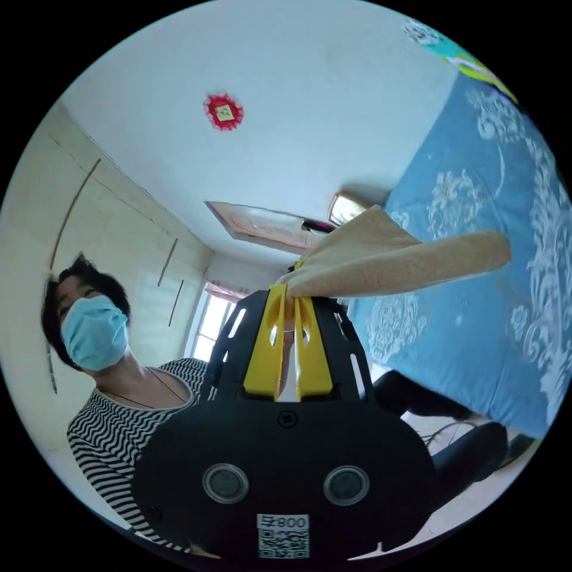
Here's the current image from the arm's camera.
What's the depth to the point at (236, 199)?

I'd estimate 2.14 m.

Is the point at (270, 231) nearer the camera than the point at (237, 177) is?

no

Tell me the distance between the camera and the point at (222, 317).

4.93 m from the camera.

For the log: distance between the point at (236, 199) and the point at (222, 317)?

The distance is about 3.75 m.

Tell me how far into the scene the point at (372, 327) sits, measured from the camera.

Maybe 1.06 m.

